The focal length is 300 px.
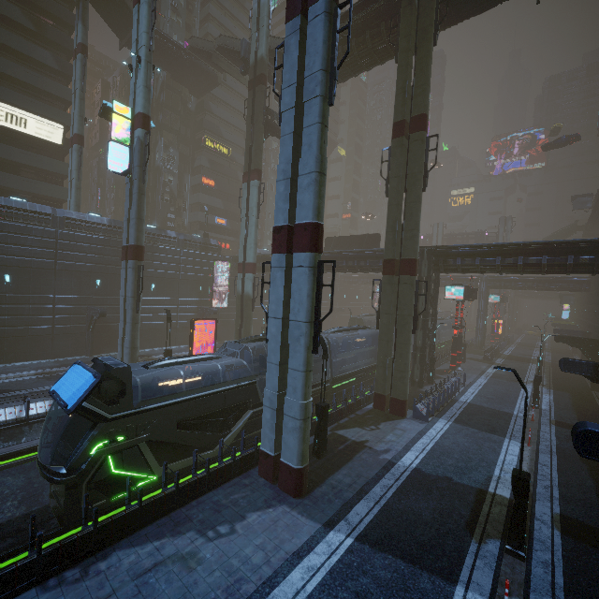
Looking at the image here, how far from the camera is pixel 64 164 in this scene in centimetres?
3662

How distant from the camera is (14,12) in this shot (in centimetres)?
3253

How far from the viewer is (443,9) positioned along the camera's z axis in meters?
21.6

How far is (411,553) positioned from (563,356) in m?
55.2

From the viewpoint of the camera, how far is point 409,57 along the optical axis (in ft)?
63.5

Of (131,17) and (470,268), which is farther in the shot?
(131,17)

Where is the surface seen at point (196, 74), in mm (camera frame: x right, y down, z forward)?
(-15021, -32693, 43500)

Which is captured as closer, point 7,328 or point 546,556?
point 546,556

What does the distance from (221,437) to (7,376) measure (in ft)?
66.7

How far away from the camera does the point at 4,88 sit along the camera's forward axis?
32312 millimetres

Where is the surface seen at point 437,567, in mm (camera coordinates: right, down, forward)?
(3979, 7729, 8633)

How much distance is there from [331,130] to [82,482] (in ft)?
263

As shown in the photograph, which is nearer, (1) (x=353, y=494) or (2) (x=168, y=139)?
(1) (x=353, y=494)

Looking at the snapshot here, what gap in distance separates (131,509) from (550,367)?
1870 inches

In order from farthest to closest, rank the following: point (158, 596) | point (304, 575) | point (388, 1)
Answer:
point (388, 1), point (304, 575), point (158, 596)

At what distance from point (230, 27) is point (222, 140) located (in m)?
19.1

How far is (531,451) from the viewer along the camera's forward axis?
51.9ft

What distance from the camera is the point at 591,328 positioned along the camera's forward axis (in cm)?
3766

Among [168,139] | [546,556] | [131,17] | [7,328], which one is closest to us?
[546,556]

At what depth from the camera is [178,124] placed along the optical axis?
46.8 meters

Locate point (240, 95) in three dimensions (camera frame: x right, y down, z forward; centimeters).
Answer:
(-1067, -3653, 5375)

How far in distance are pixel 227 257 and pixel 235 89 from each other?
3273cm

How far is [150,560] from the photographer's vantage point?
327 inches
